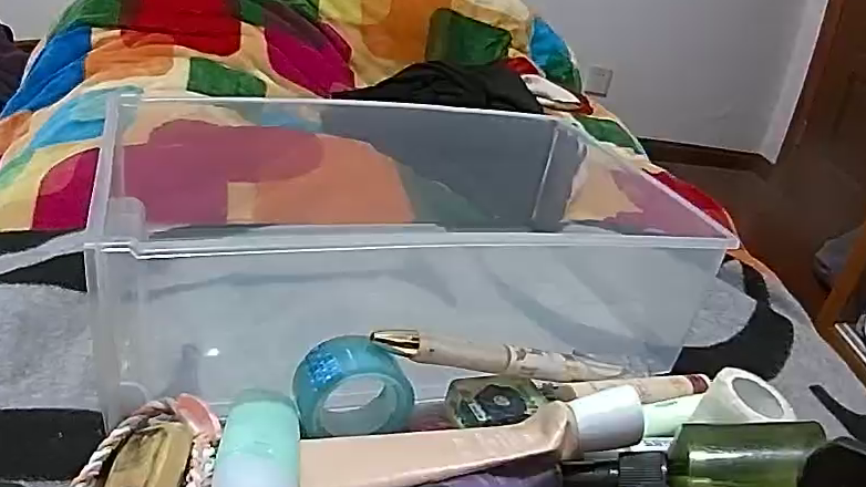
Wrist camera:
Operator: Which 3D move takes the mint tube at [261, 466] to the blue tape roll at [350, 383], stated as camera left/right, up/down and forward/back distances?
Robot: 0.026 m to the right, 0.019 m up and 0.034 m forward
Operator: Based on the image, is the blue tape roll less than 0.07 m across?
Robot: yes
